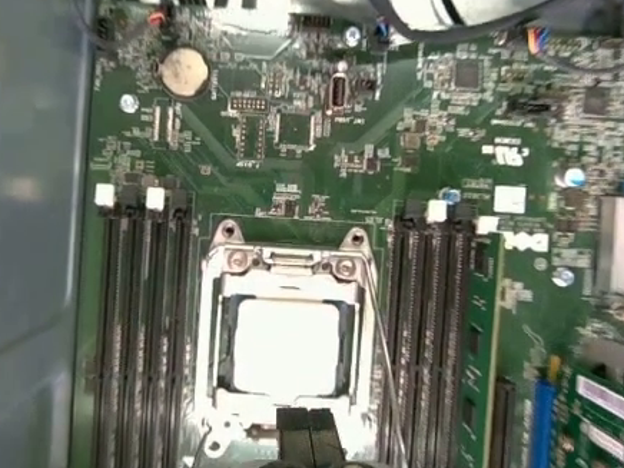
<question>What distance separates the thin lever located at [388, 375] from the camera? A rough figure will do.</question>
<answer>0.25 m</answer>
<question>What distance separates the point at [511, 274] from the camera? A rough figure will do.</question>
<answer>0.26 m</answer>
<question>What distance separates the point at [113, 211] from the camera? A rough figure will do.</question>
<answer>0.23 m</answer>
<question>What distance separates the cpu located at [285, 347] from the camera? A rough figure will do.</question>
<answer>0.24 m</answer>
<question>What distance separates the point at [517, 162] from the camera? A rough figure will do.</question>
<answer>0.25 m</answer>
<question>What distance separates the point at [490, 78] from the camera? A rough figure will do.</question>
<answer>0.25 m</answer>
